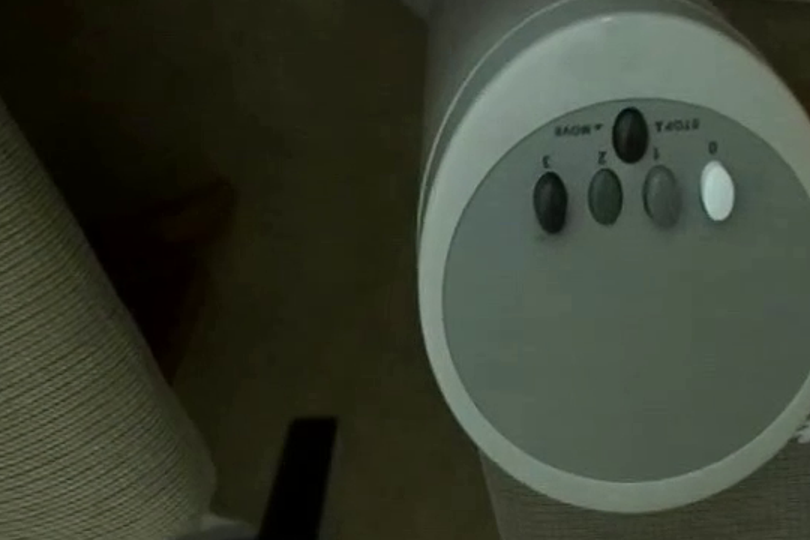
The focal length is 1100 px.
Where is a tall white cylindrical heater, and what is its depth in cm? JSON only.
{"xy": [630, 228], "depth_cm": 35.9}
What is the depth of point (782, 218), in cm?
35.8
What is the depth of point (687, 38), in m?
0.347
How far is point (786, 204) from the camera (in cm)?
35.6
